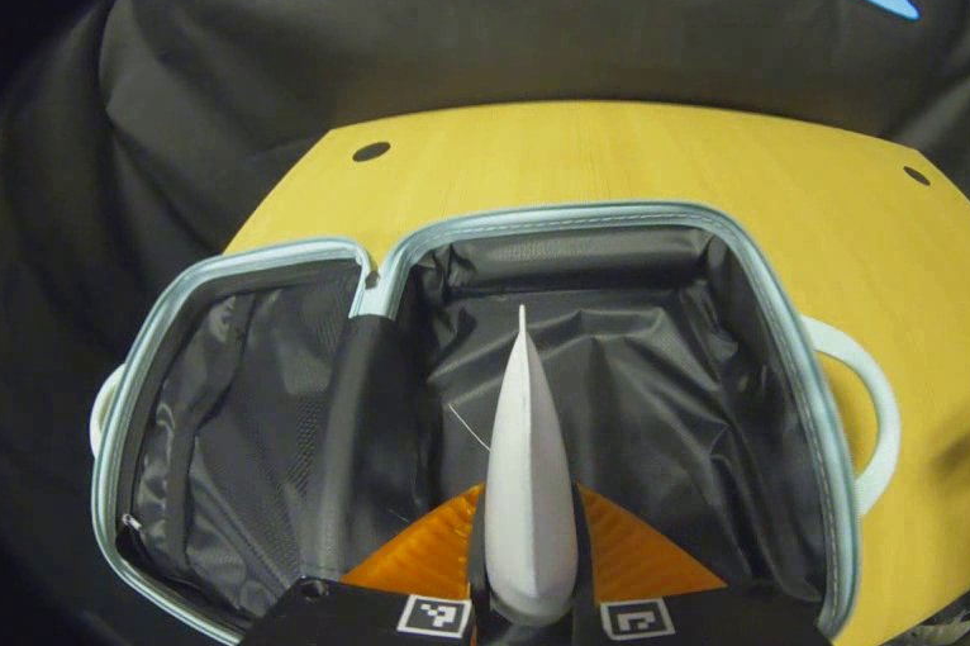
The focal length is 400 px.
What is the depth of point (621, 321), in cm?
26.6
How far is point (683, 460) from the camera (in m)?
0.209
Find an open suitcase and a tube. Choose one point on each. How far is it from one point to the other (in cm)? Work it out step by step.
Open suitcase: pixel (806, 373), depth: about 16.2 cm
Tube: pixel (527, 474), depth: about 10.1 cm
Gap across the image: about 13.2 cm
Depth gap = 16.2 - 10.1 = 6.1 cm
Total distance = sqrt(gap across the image^2 + depth gap^2) = sqrt(13.2^2 + 6.1^2) = 14.5 cm
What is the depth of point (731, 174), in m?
0.383
